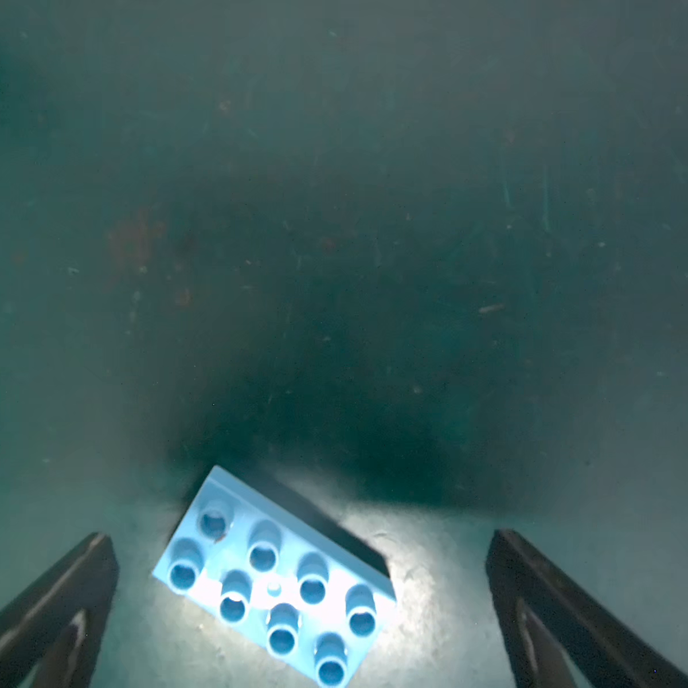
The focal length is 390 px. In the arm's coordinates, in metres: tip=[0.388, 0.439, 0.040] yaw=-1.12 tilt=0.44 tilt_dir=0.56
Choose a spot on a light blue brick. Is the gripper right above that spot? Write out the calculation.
Light blue brick: at (274, 586)
Where the gripper would land: (294, 538)
Gap right in the picture ≈ -0.005 m
Gap up in the picture ≈ -0.013 m
Picture right, in the arm's axes = (cos(yaw), sin(yaw)) = (cos(-1.12), sin(-1.12)) = (0.436, -0.900)
Picture up, in the arm's axes = (-sin(yaw), cos(yaw)) = (0.900, 0.436)
Move = gap right × picture right + gap up × picture up = -0.005 × (0.436, -0.900) + (-0.013) × (0.900, 0.436) = (-0.014, -0.001) m
Goal = tip + move = (0.388, 0.439) + (-0.014, -0.001) = (0.374, 0.438) m
Distance to move = √((-0.014)² + (-0.001)²) = 0.014 m
Lined up (within 0.02 m)? 0.014 < 0.02, so yes
